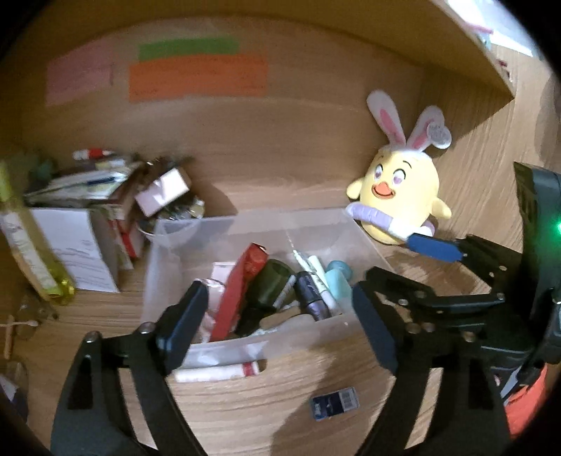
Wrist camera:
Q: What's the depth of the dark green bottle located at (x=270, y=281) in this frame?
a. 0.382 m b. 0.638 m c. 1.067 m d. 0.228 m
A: d.
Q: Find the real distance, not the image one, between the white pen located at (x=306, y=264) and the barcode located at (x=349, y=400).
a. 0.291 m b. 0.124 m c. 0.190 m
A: c.
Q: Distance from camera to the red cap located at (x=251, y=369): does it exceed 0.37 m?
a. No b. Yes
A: a.
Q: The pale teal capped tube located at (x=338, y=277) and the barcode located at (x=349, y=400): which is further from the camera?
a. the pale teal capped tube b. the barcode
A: a.
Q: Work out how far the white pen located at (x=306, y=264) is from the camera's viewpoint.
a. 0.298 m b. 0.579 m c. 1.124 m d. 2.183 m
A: a.
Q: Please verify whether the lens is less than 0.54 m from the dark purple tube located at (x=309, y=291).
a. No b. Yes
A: b.
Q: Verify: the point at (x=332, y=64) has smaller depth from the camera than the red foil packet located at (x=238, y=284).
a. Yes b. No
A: b.
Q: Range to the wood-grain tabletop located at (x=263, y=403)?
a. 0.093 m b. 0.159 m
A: b.
